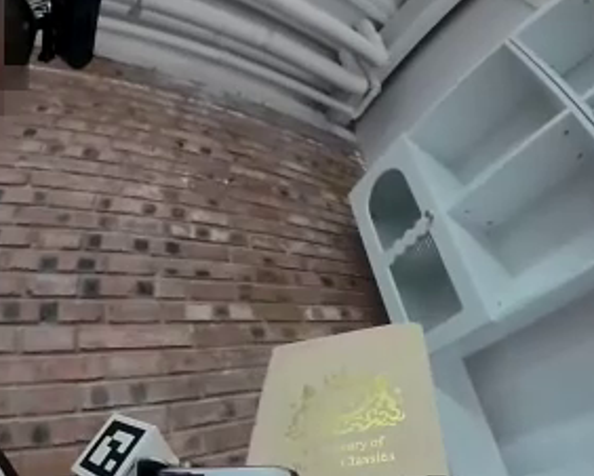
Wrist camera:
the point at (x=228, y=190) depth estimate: 108.4 cm
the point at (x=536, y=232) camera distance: 73.2 cm
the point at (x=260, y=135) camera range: 136.2 cm
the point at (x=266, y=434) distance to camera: 23.7 cm
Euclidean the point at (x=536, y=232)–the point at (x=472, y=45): 99.3 cm
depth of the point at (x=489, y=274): 68.7 cm
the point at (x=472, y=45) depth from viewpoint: 123.4 cm
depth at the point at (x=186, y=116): 122.2 cm
